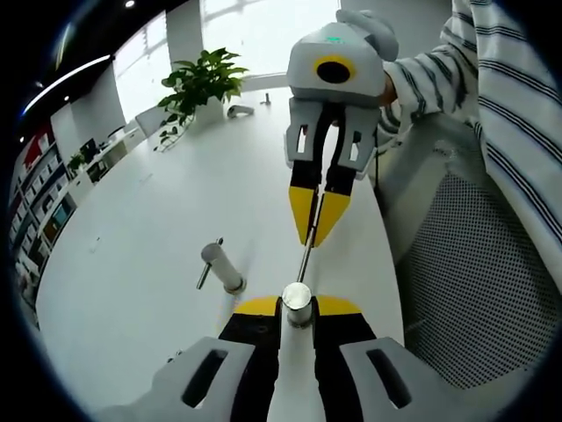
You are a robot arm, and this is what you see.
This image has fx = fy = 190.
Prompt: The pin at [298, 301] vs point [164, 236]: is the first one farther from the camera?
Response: no

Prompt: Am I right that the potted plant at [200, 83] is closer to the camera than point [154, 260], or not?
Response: no

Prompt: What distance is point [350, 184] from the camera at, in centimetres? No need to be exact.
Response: around 14 cm

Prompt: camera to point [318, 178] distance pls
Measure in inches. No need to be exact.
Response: around 6 in

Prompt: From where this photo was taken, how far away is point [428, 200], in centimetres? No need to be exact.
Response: around 21 cm

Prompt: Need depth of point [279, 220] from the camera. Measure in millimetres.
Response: around 255 mm

